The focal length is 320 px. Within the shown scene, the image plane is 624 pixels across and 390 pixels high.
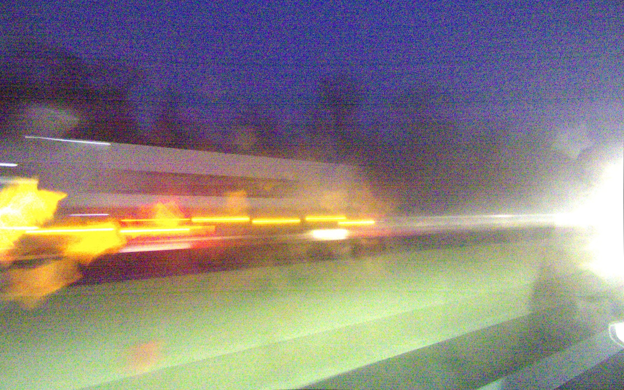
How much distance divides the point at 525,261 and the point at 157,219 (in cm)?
1290

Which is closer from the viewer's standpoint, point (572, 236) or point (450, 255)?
point (450, 255)

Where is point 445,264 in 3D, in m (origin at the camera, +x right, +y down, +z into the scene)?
(1.58, 0.78, 3.85)

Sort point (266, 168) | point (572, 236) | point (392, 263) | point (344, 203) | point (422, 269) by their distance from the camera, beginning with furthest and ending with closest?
point (344, 203)
point (266, 168)
point (572, 236)
point (422, 269)
point (392, 263)

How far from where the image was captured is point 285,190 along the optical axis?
53.7 ft

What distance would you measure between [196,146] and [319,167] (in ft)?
21.1

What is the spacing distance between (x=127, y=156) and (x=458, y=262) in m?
13.1

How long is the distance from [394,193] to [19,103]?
44.4m

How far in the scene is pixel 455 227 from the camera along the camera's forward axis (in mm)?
6924

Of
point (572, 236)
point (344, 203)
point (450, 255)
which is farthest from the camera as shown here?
point (344, 203)

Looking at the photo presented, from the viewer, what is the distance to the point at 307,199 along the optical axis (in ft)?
55.7

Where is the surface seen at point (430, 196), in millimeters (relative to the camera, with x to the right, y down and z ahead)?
(19544, -215, 54101)

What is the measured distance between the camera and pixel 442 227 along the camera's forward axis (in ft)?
22.0

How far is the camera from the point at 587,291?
5334 millimetres

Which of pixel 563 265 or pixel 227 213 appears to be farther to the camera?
pixel 227 213

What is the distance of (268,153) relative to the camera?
16.0m

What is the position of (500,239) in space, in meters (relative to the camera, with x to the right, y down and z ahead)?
(2.75, 0.60, 4.71)

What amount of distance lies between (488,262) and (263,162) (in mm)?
12750

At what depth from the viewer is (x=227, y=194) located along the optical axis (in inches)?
585

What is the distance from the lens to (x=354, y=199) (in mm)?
18668

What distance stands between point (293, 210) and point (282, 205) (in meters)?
0.68

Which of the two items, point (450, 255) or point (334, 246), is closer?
point (450, 255)

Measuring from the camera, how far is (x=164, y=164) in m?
13.5
